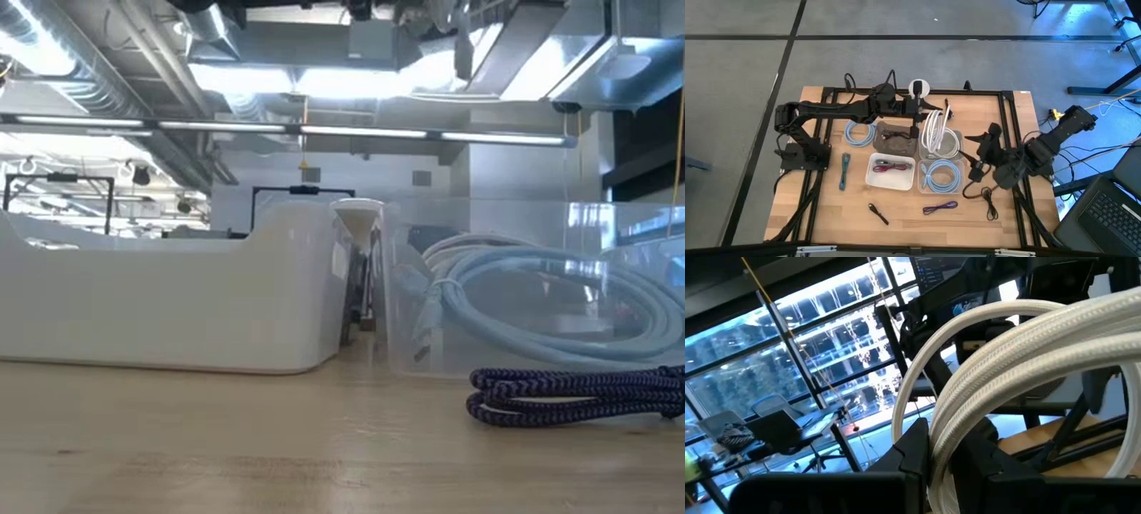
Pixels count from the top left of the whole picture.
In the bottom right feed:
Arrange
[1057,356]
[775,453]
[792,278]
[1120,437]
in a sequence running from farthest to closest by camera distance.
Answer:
1. [792,278]
2. [775,453]
3. [1120,437]
4. [1057,356]

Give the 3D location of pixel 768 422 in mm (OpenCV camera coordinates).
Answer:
(-1153, 271, 1801)

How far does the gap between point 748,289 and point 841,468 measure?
2309 mm

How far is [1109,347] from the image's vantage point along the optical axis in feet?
0.19

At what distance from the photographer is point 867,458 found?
2.46 metres

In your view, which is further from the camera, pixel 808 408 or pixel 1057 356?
pixel 808 408

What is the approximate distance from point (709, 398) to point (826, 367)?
1634mm

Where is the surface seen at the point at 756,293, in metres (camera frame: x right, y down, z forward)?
(-1.903, -1.131, 2.751)

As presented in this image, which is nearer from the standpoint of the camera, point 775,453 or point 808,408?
point 775,453

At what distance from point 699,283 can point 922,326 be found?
3270mm

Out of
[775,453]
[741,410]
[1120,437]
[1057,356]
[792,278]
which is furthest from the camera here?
[741,410]

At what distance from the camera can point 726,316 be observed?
280.1 cm

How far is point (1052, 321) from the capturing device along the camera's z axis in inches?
2.73

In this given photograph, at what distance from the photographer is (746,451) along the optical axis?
5.801 feet

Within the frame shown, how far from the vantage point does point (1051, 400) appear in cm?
66.2

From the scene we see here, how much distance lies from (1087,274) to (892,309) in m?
0.91

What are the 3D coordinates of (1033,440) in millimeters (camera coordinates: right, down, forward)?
(323, 143, 628)

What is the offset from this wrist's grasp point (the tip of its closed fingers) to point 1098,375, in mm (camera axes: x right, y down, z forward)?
(134, -29, 69)

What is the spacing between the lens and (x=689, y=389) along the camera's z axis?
10.009 ft

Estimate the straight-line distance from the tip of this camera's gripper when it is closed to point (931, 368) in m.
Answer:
0.40

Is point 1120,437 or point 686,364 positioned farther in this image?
point 686,364

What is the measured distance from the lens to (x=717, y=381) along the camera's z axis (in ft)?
10.09

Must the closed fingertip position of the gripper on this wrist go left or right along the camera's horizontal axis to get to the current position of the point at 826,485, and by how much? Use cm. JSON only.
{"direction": "left", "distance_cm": 2.4}

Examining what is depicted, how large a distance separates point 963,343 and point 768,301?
3.29 metres

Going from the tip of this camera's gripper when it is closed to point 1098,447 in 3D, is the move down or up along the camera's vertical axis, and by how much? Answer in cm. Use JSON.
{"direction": "down", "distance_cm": 11.8}

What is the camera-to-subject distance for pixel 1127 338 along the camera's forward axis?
0.06 metres

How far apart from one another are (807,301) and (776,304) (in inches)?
15.07
